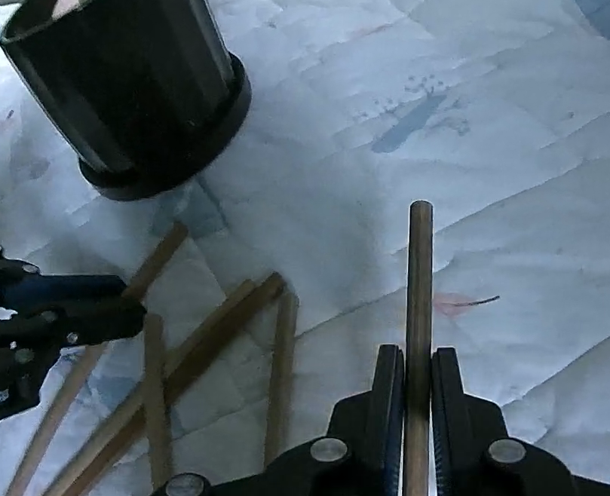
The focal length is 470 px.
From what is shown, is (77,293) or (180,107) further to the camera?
(180,107)

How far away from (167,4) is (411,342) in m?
0.169

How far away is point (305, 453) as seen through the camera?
80 millimetres

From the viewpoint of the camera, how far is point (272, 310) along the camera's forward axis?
0.183m

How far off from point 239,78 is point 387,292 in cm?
15.2

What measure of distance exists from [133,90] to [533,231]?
7.22 inches

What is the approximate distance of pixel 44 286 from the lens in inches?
6.87

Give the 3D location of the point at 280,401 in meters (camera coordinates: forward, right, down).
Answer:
(0.161, -0.010, 0.055)

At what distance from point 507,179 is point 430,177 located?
3.4 cm

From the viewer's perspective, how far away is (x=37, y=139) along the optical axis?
0.310 meters

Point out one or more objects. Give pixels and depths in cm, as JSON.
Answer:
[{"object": "quilted cloth", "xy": [600, 183], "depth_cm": 16.8}]

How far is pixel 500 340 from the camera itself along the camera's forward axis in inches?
5.94

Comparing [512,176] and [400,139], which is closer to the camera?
[512,176]

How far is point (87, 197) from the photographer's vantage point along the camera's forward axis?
255 millimetres

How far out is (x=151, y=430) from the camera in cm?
16.9

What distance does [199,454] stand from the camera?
0.162 meters

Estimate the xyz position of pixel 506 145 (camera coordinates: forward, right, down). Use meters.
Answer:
(0.191, 0.090, -0.047)

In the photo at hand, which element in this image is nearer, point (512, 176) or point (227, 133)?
point (512, 176)
